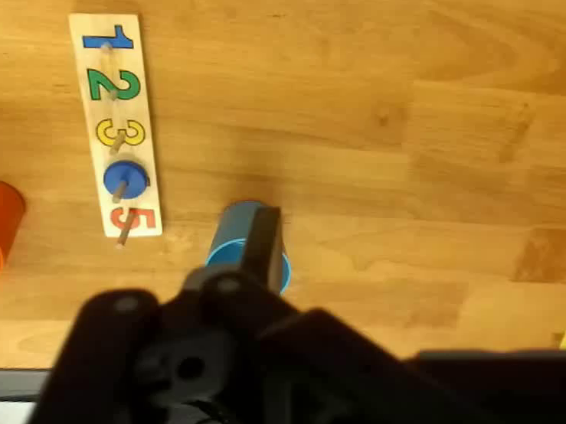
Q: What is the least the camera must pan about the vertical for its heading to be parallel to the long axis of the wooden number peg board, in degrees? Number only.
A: 3
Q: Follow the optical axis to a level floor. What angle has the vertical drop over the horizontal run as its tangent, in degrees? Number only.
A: 58
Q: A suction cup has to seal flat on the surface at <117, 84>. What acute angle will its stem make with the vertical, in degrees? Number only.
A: 1
